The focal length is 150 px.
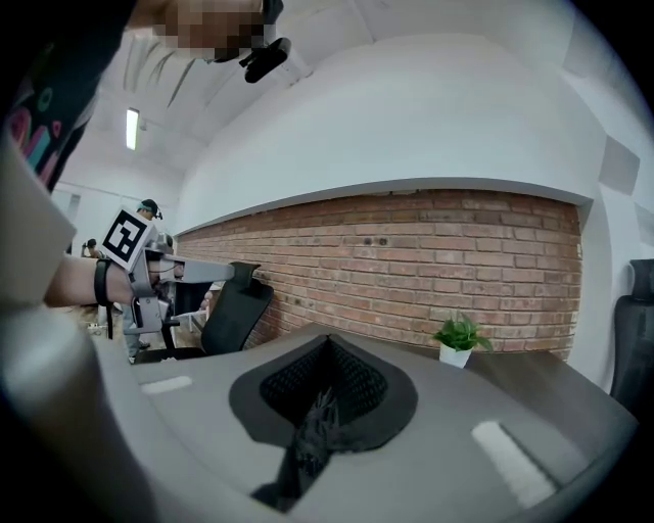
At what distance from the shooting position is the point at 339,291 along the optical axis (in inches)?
28.80

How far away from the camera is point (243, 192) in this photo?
1023 millimetres

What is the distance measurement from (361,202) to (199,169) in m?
3.058

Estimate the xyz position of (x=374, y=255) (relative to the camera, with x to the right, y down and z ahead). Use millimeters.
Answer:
(205, -8, 667)

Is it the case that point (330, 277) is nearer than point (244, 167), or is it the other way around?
point (330, 277)

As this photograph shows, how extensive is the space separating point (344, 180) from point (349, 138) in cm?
23.8

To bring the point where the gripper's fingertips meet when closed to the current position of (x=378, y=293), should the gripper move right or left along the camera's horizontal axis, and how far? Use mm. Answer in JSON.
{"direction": "right", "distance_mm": 225}

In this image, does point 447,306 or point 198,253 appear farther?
point 198,253

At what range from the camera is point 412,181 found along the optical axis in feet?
1.669

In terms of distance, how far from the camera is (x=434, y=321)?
0.515m

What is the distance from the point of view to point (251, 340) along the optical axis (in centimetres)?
102.6

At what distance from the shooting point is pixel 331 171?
0.657 metres

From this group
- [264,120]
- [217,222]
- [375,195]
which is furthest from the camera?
[217,222]

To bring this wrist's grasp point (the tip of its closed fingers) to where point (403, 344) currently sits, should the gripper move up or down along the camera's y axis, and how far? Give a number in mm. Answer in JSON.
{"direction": "down", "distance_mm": 312}

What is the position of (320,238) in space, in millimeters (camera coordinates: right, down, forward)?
(-44, -103, 816)

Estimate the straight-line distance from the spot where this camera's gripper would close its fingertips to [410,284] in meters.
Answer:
0.588

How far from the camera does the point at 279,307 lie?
2.984ft

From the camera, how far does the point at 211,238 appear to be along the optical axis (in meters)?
1.567

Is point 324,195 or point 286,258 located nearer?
point 324,195

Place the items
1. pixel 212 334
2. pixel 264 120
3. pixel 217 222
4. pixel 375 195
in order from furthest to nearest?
pixel 217 222, pixel 264 120, pixel 212 334, pixel 375 195

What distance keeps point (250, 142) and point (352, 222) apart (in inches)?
49.08

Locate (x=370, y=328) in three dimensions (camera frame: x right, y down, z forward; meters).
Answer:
(0.188, 0.318, 0.641)

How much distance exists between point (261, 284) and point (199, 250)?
1641 millimetres

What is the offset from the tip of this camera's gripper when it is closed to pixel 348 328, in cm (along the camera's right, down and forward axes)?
(10.4, 28.4, 58.0)

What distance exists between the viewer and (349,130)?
2.053 feet

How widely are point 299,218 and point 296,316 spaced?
1.901ft

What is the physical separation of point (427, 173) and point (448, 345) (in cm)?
57.6
